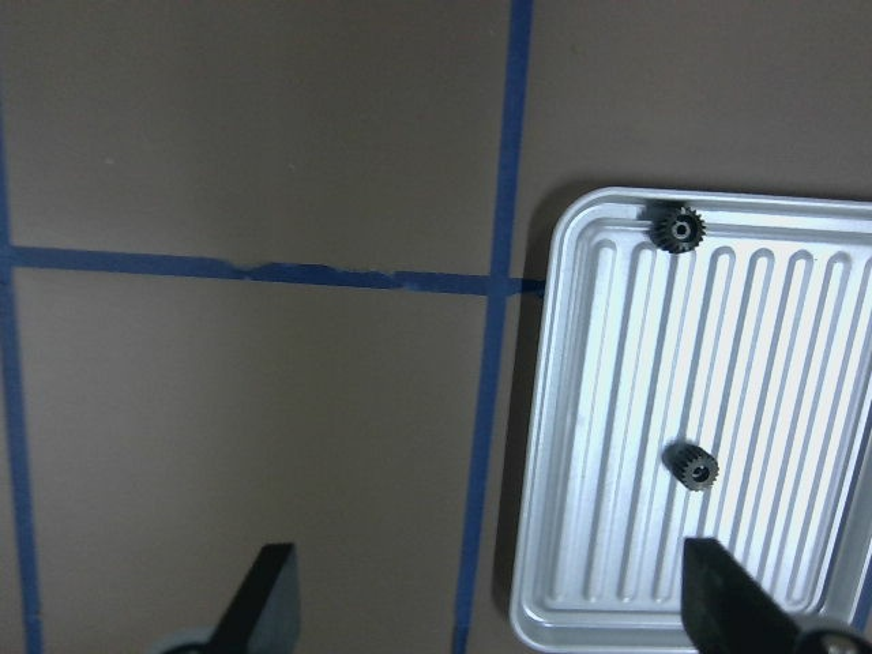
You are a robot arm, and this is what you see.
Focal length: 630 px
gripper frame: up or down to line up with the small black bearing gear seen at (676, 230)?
Up
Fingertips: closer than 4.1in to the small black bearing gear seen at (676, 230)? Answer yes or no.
No
